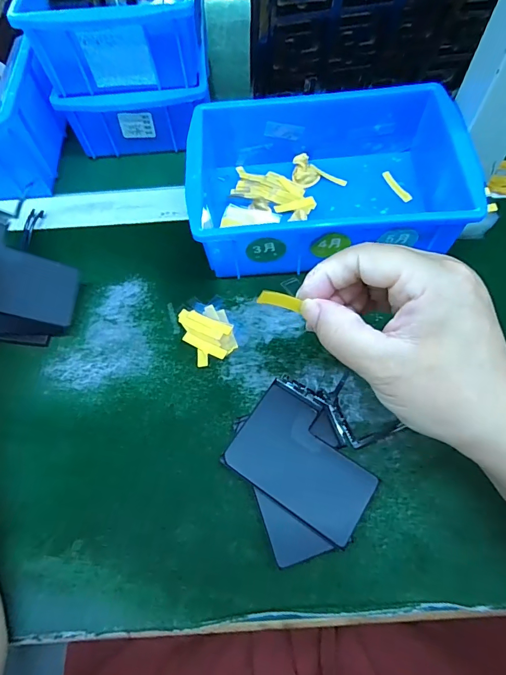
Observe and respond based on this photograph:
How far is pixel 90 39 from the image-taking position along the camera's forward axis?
0.998 ft

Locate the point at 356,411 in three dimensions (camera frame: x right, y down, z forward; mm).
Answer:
(70, 50, 272)

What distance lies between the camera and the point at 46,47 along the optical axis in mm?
306

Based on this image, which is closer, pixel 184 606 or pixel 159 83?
pixel 184 606

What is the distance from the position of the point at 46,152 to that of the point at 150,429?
0.28 metres

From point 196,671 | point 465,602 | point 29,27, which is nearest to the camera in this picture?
point 465,602

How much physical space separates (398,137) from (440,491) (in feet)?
0.95

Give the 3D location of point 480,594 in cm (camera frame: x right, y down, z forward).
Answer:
(12.8, 14.4, 22.5)

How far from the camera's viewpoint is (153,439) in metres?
0.27

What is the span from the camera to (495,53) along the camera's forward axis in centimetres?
25.6

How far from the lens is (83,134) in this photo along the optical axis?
37.2cm

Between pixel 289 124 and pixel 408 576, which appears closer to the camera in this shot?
pixel 408 576

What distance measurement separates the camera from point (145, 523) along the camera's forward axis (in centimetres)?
24.7

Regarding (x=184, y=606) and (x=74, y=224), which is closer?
(x=184, y=606)

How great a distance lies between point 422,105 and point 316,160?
0.09 meters

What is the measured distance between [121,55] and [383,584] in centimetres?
41.1

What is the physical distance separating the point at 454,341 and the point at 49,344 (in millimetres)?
272

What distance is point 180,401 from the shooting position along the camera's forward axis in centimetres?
28.1

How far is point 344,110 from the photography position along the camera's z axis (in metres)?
0.33

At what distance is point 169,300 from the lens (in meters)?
0.32

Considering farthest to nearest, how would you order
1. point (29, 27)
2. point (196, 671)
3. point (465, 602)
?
point (196, 671) → point (29, 27) → point (465, 602)

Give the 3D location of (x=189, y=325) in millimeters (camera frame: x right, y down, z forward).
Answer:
(-48, -9, 302)

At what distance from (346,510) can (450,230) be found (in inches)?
7.87
